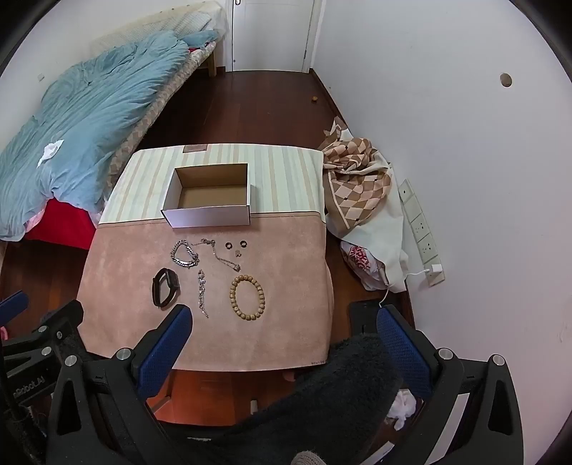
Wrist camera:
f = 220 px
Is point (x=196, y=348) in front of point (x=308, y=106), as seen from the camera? yes
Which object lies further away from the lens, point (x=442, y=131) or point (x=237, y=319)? point (x=442, y=131)
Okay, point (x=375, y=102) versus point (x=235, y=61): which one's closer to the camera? point (x=375, y=102)
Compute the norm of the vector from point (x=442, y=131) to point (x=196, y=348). 0.929 m
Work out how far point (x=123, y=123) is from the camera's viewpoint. 0.512 m
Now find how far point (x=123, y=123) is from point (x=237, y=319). 0.721 m
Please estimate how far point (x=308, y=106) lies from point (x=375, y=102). 0.795 m
